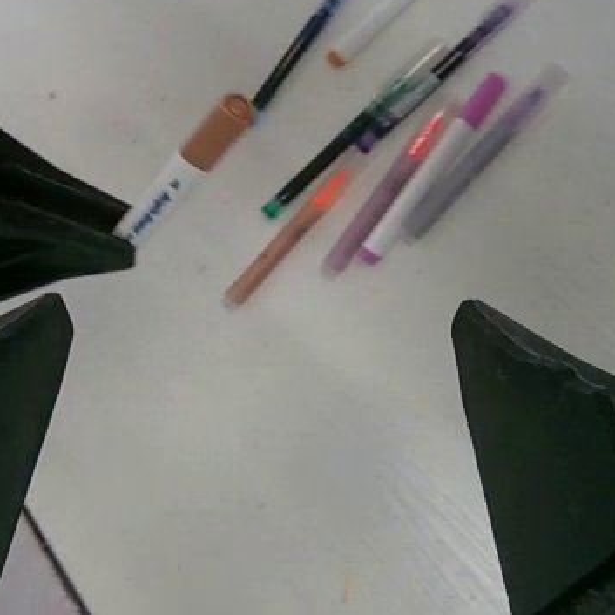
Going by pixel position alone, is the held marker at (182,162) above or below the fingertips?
Above.
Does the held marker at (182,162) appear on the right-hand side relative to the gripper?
Nope.
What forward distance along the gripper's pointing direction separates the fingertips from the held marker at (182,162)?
81 millimeters.
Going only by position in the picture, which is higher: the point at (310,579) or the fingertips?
The fingertips.
